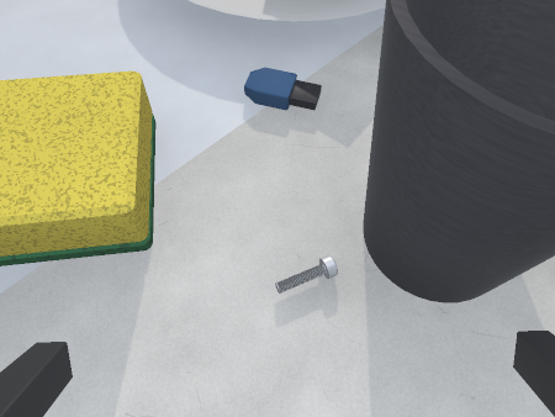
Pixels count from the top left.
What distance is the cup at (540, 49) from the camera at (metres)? 0.127 m
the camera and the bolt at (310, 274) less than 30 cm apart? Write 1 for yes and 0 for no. 1
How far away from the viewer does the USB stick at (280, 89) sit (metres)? 0.194 m
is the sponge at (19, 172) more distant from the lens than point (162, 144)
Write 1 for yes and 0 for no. 0
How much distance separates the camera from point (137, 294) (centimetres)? 15.3 cm
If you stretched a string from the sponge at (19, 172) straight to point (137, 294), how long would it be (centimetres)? 5.5 cm
